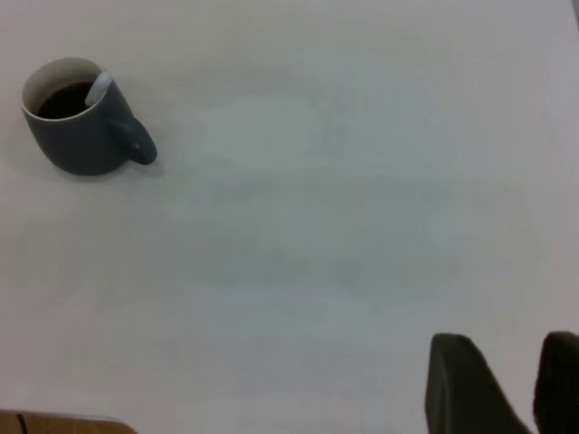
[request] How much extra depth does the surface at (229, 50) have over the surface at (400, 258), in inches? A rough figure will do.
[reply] 6 inches
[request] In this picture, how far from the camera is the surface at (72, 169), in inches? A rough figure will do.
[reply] 24 inches
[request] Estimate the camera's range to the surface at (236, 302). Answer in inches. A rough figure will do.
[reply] 22 inches
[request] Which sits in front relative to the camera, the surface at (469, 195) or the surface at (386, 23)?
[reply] the surface at (469, 195)
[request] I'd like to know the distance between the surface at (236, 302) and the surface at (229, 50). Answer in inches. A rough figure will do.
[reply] 14 inches
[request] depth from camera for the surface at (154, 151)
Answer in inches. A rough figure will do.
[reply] 24 inches
